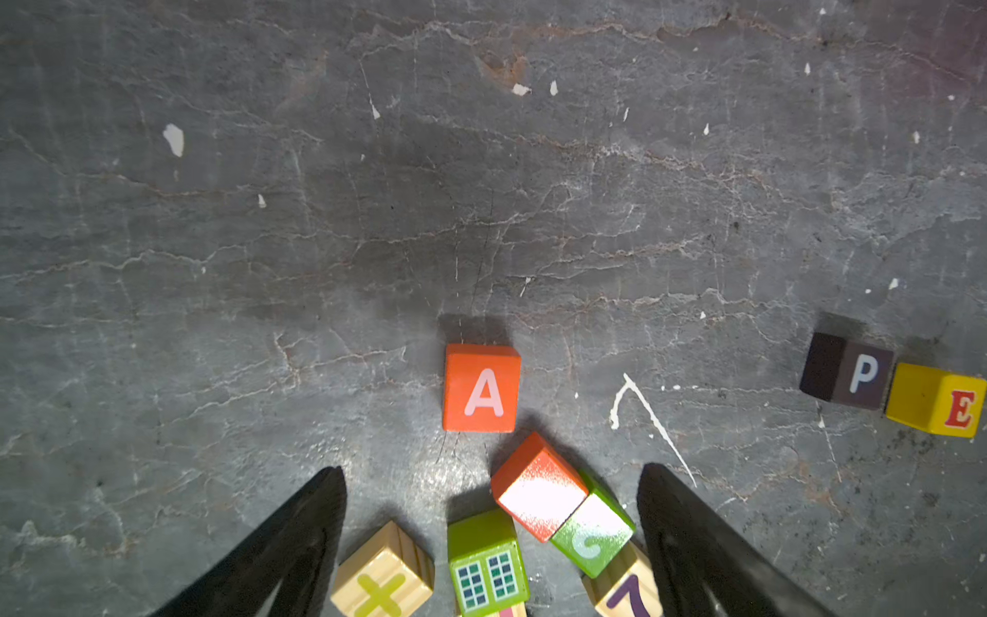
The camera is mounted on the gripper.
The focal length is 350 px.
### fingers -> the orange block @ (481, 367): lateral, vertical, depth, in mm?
left by 5, up by 4, forward by 46

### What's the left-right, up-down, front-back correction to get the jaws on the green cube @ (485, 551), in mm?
left by 3, down by 60, forward by 17

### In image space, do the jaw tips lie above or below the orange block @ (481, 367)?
below

